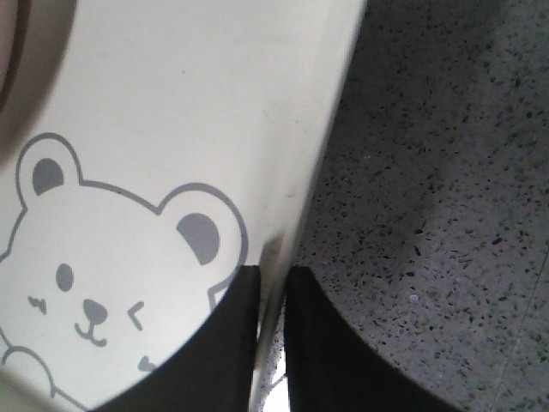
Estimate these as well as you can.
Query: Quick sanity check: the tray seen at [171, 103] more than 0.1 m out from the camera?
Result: yep
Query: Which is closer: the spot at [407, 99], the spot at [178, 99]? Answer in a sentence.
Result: From the camera's viewpoint, the closer of the spot at [407, 99] and the spot at [178, 99] is the spot at [178, 99].
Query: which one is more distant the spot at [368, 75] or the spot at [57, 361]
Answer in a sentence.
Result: Of the spot at [368, 75] and the spot at [57, 361], the more distant from the viewpoint is the spot at [368, 75].
